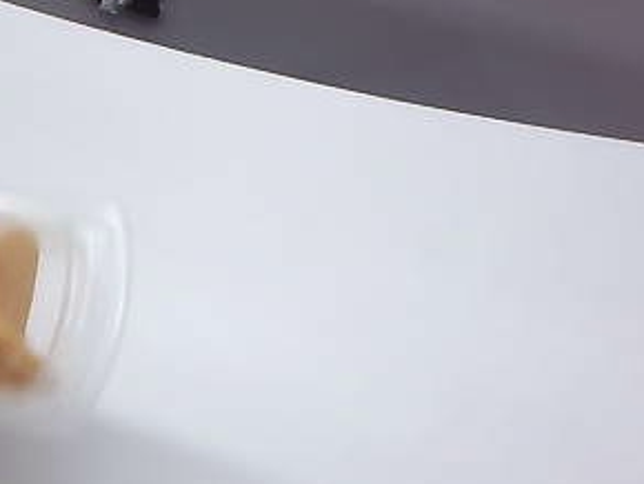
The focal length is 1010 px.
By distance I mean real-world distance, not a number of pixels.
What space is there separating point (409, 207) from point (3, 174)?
19.7cm

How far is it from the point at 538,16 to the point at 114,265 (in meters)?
0.555

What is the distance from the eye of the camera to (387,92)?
3.387ft

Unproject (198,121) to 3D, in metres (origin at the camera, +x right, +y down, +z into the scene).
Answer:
(-0.062, -0.061, 0.507)

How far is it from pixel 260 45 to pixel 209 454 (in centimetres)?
68.5

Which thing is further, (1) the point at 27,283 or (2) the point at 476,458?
(2) the point at 476,458

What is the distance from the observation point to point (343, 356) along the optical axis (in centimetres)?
44.4

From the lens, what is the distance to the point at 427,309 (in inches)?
18.11

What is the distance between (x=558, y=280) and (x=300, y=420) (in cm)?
13.7

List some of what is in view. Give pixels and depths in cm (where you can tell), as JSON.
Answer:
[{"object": "white desk", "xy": [407, 278], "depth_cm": 46.8}, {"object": "container", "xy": [63, 300]}]

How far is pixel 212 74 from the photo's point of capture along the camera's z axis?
20.64 inches

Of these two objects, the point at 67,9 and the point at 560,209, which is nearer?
the point at 560,209

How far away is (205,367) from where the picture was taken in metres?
0.434

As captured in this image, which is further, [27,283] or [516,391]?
[516,391]

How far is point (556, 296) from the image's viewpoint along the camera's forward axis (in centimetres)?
46.9

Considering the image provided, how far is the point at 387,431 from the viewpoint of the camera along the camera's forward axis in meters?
0.427

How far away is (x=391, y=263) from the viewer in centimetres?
47.1

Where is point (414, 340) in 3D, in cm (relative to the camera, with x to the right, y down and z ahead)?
(4.0, 4.2, 45.1)
